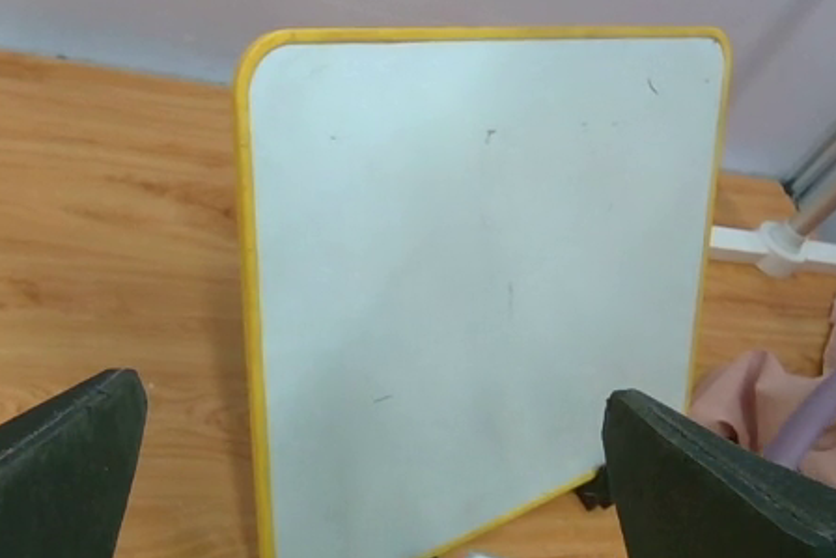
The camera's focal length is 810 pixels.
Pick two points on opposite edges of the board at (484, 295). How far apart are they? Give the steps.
Physical size ≈ 27.6 cm
Edge pixels: (482, 28), (487, 528)
Size in the image = √((487 - 482)² + (528 - 28)²) = 500 px
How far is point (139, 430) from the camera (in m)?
0.15
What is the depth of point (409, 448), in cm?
41.5
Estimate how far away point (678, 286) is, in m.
0.53
